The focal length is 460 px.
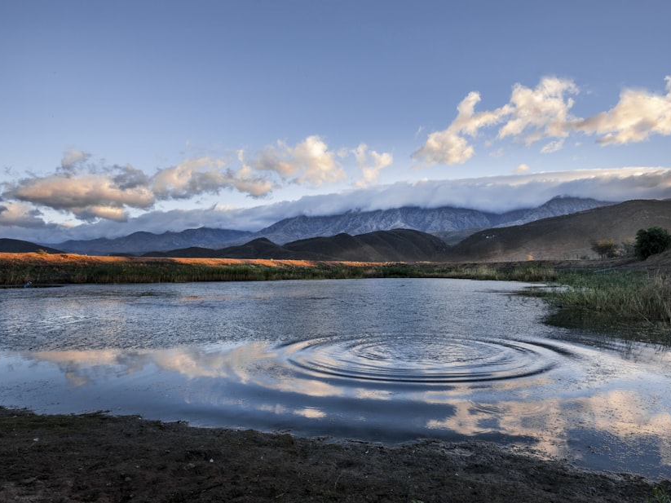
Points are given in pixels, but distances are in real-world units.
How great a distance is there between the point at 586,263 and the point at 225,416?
216 feet

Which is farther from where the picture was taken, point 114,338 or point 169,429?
point 114,338

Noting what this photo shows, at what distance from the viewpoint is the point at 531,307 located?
20.0 m

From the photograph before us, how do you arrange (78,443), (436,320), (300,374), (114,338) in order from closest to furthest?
1. (78,443)
2. (300,374)
3. (114,338)
4. (436,320)

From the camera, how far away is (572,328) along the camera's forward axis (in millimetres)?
13970

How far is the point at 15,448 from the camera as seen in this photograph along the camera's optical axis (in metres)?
4.30

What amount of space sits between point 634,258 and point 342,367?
59.5m

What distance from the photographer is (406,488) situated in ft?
11.7

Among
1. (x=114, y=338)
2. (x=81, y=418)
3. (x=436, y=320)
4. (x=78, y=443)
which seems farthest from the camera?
(x=436, y=320)

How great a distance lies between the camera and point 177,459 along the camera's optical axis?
162 inches

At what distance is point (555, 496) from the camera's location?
3.48 m

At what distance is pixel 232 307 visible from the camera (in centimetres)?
2029

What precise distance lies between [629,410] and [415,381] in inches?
120

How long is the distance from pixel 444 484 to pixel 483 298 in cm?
2265

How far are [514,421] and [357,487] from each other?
2.92 metres

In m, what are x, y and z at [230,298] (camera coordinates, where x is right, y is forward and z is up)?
(-5.68, 25.32, -2.58)

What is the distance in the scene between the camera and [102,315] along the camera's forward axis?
56.0ft

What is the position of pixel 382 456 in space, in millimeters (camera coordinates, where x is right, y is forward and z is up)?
(454, 4400, -1955)

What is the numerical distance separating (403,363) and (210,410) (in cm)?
414

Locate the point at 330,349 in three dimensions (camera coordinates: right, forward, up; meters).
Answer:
(-0.10, 10.45, -2.22)

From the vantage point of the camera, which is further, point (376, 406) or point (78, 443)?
point (376, 406)

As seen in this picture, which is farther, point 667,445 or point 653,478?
point 667,445

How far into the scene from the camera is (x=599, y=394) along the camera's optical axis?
270 inches
